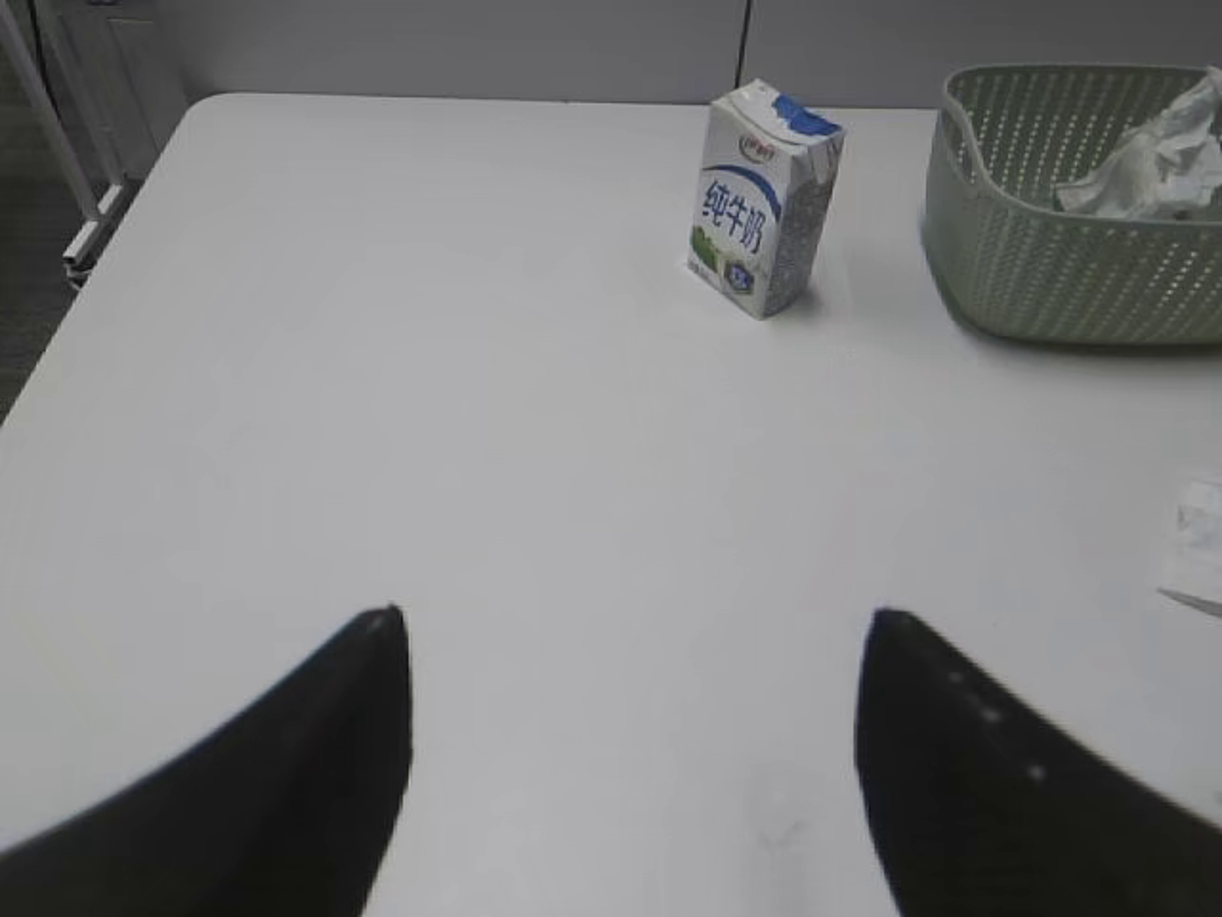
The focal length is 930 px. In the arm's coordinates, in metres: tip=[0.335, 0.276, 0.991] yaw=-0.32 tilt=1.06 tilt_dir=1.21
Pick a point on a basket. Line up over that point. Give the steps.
Basket: at (1028, 272)
Where the gripper would land: below the picture
Error right in the picture: about 0.217 m
Error up in the picture: about 0.316 m
Picture right, in the arm's axes = (cos(yaw), sin(yaw)) = (cos(-0.32), sin(-0.32)) = (0.949, -0.315)
Picture up, in the arm's axes = (-sin(yaw), cos(yaw)) = (0.315, 0.949)
Move = error right * picture right + error up * picture up = 0.217 * (0.949, -0.315) + 0.316 * (0.315, 0.949) = (0.305, 0.232) m
Target = tip + move = (0.335, 0.276) + (0.305, 0.232) = (0.640, 0.508) m
Length of the move = sqrt(0.305^2 + 0.232^2) = 0.383 m
Already lined up (within 0.02 m)? 0.383 >= 0.02, so no
